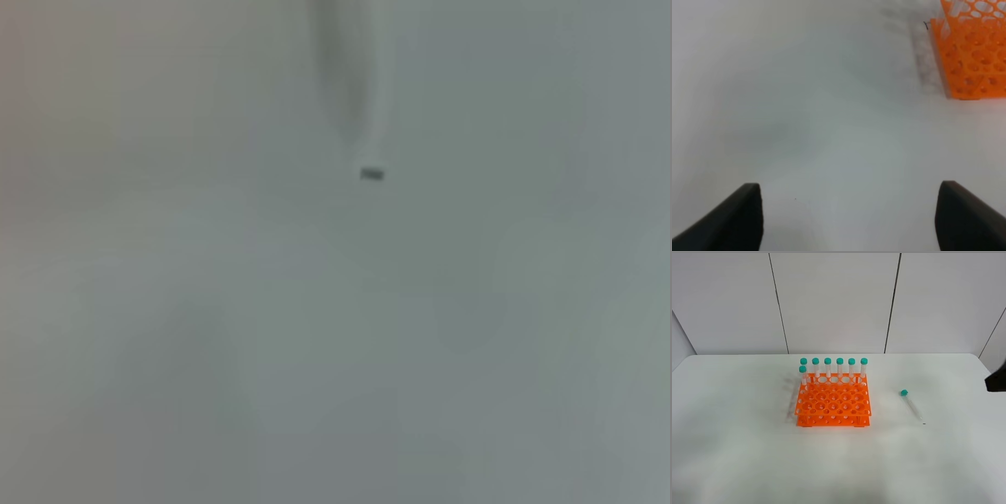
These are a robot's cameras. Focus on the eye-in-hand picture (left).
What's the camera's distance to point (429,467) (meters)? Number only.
0.393

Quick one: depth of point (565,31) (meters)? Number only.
0.428

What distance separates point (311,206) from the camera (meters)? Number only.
0.417

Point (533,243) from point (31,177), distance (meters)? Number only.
0.157

